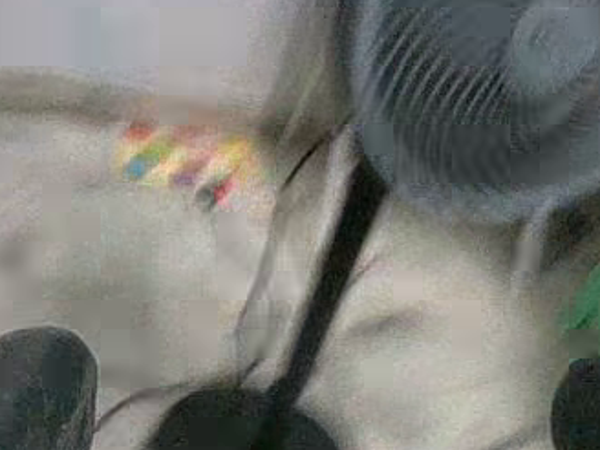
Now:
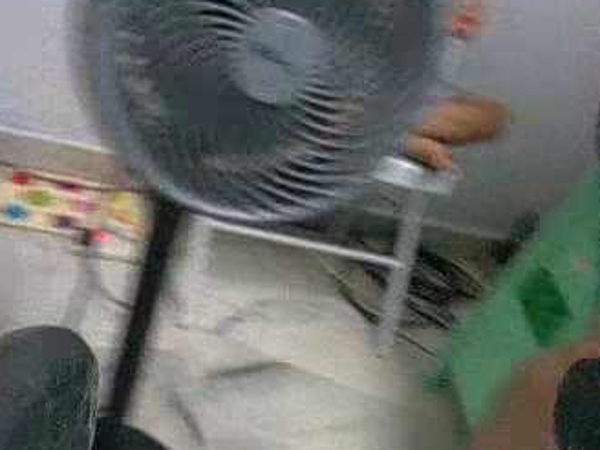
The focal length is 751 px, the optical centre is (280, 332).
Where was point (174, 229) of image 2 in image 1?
[375, 213]
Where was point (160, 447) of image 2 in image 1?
[312, 413]
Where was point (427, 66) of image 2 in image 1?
out of view
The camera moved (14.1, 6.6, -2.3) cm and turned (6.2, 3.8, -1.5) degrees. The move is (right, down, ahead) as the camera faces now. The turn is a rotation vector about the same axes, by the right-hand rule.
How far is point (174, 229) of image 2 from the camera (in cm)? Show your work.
Same point in image 1: (375, 213)
Lens distortion: small
Without the rotation = (375, 213) rotated by (-6.2, -3.8, 1.5) degrees = (326, 298)
Disparity in x = 326 − 174 = 152 px
Pixels from centre = 326 − 280 = 46 px
Depth = (focal length × move right − pixels from centre × move ahead) ÷ disparity = (751 × 14.1 − 46 × (-2.3)) ÷ 152 = (10589.1 − (-105.8)) ÷ 152 = 10694.9 ÷ 152 = 70.4 cm
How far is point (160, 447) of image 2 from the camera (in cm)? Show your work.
Same point in image 1: (312, 413)
Lens distortion: small
Without the rotation = (312, 413) rotated by (-6.2, -3.8, 1.5) degrees = (259, 497)
Disparity in x = 259 − 160 = 99 px
Pixels from centre = 259 − 280 = -21 px
Depth = (focal length × move right − pixels from centre × move ahead) ÷ disparity = (751 × 14.1 − (-21) × (-2.3)) ÷ 99 = (10589.1 − 48.3) ÷ 99 = 10540.8 ÷ 99 = 106.5 cm
